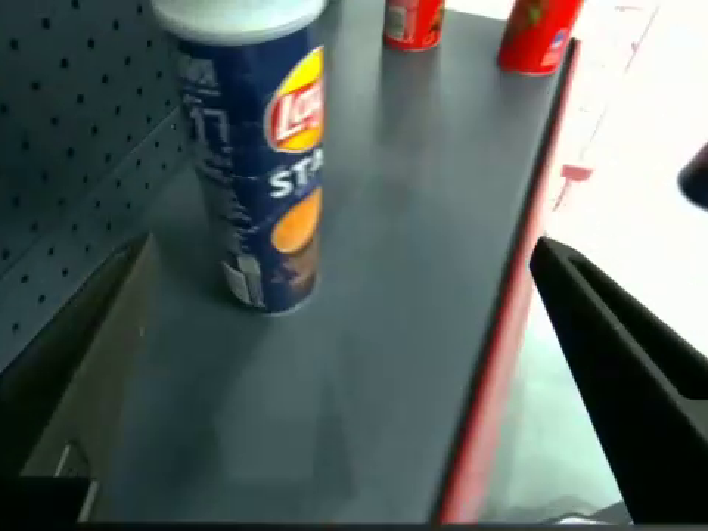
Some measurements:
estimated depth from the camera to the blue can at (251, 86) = 8 in
